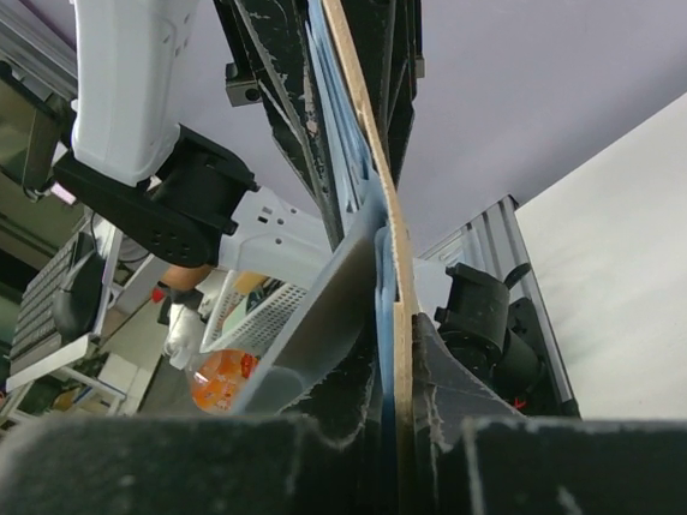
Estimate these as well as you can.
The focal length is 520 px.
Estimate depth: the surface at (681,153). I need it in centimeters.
53.6 cm
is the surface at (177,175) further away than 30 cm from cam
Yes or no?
Yes
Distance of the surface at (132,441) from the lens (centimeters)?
3.5 cm
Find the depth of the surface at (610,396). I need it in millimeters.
437 mm
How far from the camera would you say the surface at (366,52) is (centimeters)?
15.5 cm
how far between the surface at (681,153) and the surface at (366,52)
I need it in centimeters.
53.3 cm
